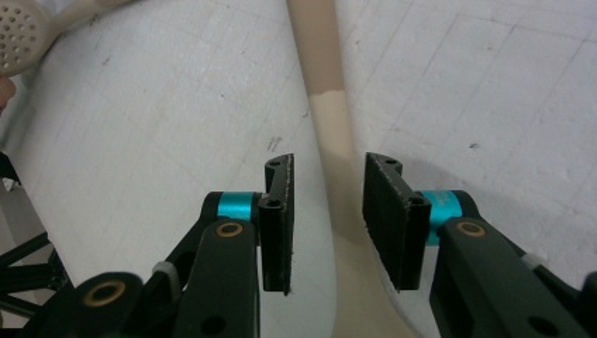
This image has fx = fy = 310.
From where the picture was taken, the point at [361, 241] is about 10 cm away.
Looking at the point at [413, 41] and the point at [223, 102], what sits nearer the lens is the point at [413, 41].
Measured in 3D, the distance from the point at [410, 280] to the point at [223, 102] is 13 cm.
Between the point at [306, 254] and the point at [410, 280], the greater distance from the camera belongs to the point at [306, 254].
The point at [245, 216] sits 8 cm from the camera.
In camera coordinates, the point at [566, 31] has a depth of 10 cm.
